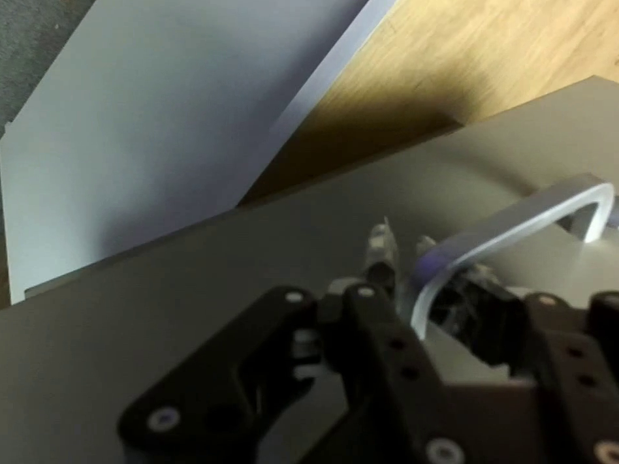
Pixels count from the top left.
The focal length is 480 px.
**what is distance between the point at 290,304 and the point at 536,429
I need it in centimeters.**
About 5.9 centimeters

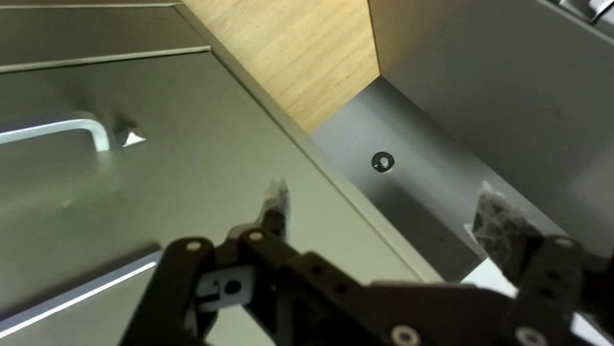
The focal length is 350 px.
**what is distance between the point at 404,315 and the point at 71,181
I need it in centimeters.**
About 22.0 centimeters

